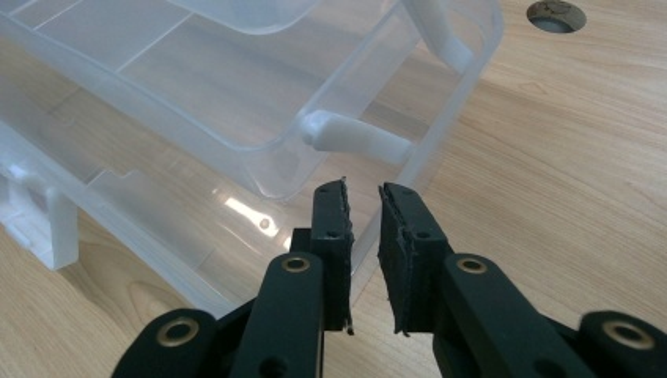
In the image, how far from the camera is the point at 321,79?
0.951 ft

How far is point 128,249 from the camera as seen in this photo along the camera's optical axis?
0.737 feet

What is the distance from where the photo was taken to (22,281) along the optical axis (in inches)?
8.63

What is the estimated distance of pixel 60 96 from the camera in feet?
1.012

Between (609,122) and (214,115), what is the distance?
30.1 cm

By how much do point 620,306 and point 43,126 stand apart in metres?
0.435

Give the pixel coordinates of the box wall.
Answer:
(441, 134)

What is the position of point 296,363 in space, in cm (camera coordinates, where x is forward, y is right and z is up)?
(4.8, -0.5, -2.4)

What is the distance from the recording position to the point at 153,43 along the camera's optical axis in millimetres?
329

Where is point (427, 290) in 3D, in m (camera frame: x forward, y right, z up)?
(0.076, 0.021, -0.023)

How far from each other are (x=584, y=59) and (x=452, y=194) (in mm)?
180

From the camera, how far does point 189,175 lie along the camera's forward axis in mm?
252

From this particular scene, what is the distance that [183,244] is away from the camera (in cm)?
22.4

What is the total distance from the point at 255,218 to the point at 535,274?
17.6cm

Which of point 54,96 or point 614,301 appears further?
point 54,96

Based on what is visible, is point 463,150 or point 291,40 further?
point 291,40

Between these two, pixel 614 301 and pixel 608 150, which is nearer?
pixel 614 301

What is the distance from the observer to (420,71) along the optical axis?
0.286 meters
